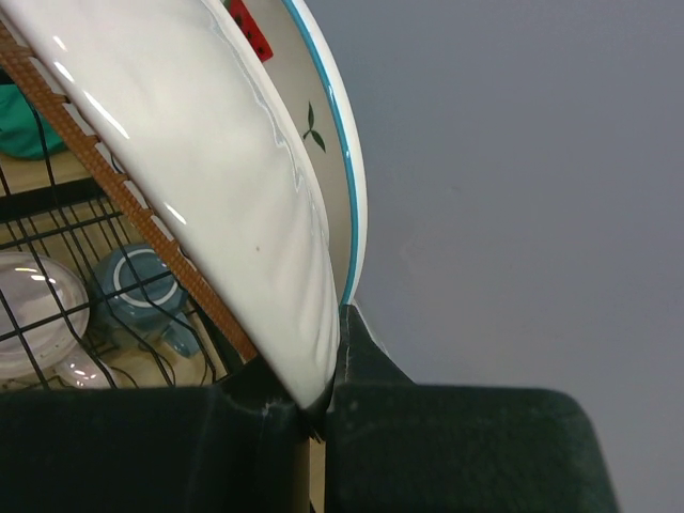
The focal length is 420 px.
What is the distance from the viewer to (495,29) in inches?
14.70

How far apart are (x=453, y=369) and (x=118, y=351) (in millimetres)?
405

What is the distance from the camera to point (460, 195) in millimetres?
461

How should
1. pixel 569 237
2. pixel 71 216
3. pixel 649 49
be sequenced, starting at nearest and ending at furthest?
pixel 649 49 → pixel 569 237 → pixel 71 216

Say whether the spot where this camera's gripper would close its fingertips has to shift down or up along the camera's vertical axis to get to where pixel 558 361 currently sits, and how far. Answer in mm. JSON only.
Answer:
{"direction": "down", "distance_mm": 92}

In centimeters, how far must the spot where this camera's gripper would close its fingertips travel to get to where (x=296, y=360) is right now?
6.8

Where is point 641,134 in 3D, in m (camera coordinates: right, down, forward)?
(0.234, -0.098, 0.326)

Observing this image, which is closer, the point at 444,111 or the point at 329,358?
the point at 329,358

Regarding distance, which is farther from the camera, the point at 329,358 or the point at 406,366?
the point at 406,366

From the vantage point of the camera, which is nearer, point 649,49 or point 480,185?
point 649,49

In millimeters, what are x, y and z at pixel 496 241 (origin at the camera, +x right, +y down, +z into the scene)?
(163, -19, 451)

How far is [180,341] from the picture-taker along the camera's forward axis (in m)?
0.398

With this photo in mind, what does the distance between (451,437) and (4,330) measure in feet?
1.079

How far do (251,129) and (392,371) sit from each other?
0.059 m

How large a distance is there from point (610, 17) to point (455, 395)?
39.1 cm

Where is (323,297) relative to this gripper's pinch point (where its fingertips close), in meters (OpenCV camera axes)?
(0.001, -0.010, -0.049)

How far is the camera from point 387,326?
623 millimetres

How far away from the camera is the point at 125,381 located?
1.354 feet

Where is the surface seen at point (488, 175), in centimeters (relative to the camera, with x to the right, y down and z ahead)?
(14.8, -8.5, 43.0)

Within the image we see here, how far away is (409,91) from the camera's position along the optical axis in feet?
1.498

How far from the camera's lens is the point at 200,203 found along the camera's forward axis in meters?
0.070

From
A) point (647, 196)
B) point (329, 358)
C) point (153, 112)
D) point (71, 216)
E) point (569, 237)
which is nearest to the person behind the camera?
point (153, 112)

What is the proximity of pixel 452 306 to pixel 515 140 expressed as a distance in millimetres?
216

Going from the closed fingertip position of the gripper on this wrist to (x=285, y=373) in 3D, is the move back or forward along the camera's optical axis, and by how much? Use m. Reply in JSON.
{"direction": "back", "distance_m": 0.070}

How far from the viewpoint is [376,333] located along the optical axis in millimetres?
645

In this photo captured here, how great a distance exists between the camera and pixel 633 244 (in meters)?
0.359

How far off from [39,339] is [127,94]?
0.284m
